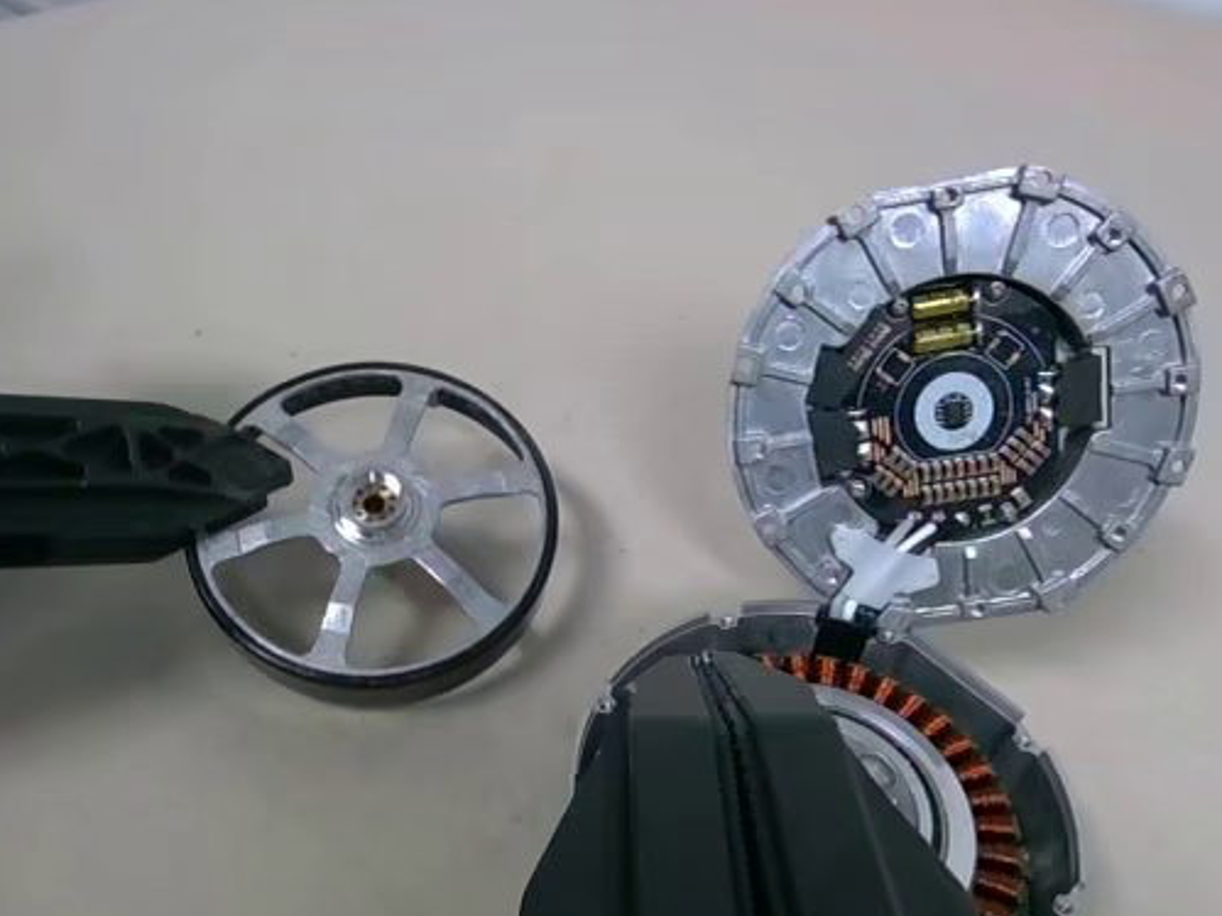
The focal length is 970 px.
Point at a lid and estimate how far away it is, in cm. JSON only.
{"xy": [968, 371], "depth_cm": 18.7}
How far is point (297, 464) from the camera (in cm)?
23.0
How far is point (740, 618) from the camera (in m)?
0.198
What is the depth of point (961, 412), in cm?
18.9
